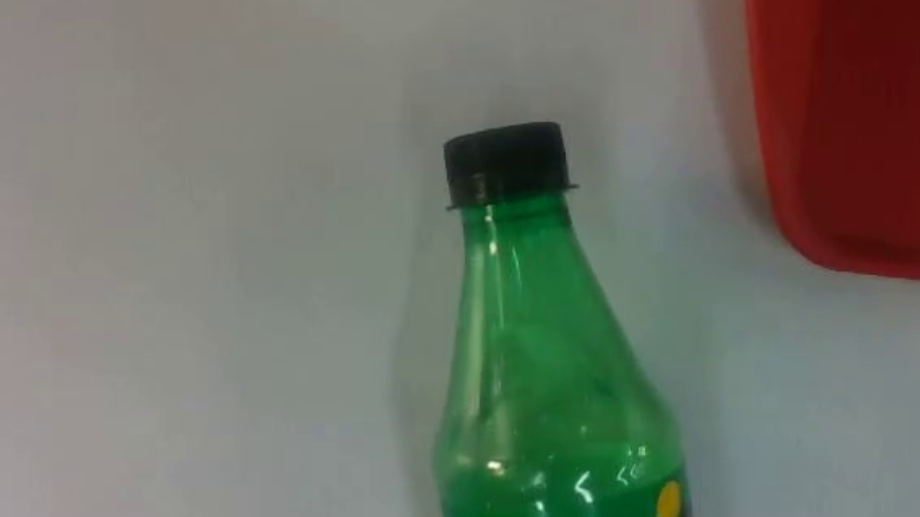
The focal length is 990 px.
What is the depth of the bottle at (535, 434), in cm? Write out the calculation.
Real size ~ 5.7 cm
Opposite edges: (436, 451), (667, 413)
Apparent size = sqrt((667 - 436)**2 + (451 - 413)**2) = 234 px
Distance from the camera = focal length * real size / apparent size = 990 * 5.7 / 234 = 24.1 cm
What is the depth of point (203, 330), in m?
0.258
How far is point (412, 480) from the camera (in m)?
0.272
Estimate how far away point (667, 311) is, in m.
0.283
